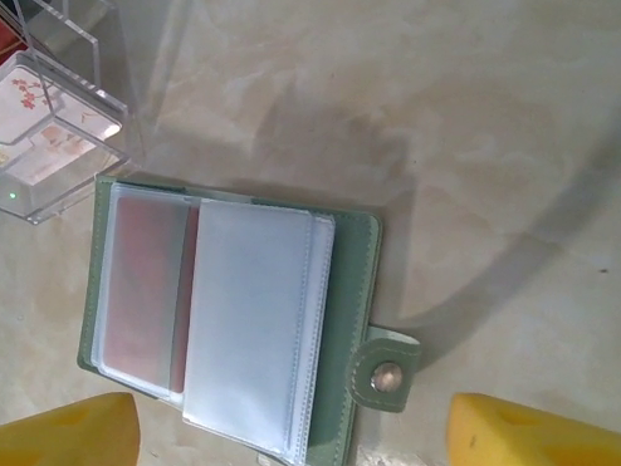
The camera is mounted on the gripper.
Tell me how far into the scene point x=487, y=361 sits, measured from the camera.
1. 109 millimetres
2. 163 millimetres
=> 2.
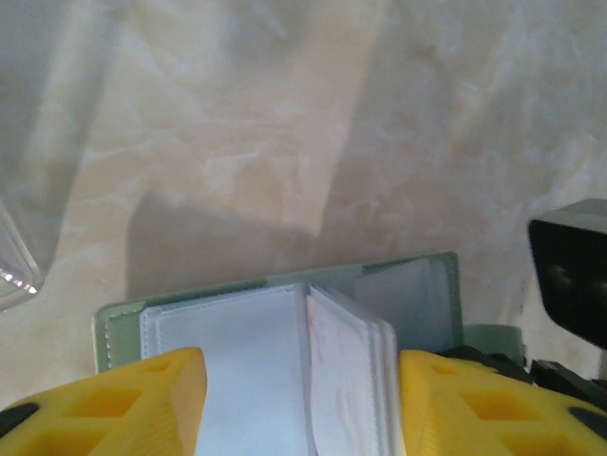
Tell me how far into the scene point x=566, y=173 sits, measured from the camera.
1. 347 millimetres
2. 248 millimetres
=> 2.
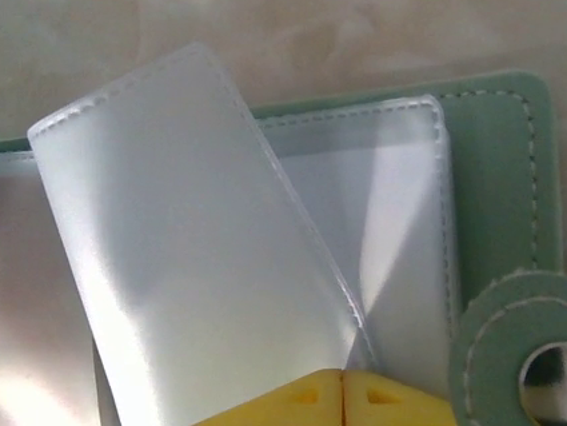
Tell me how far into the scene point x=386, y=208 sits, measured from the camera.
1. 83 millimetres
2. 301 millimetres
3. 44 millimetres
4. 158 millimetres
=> 1.
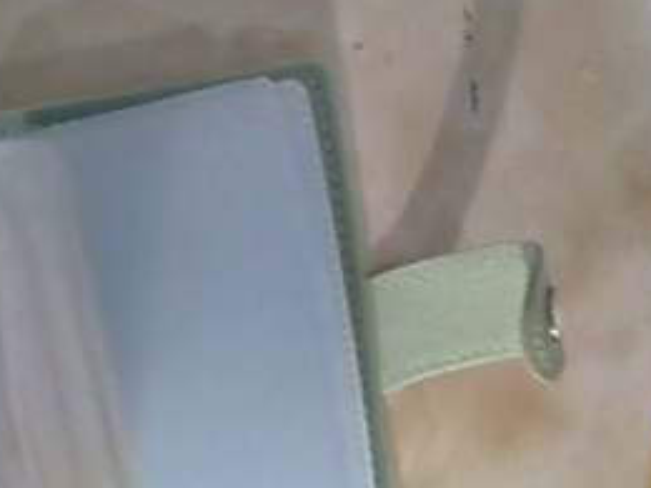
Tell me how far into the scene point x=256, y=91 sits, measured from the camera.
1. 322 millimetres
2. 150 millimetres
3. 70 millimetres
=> 2.
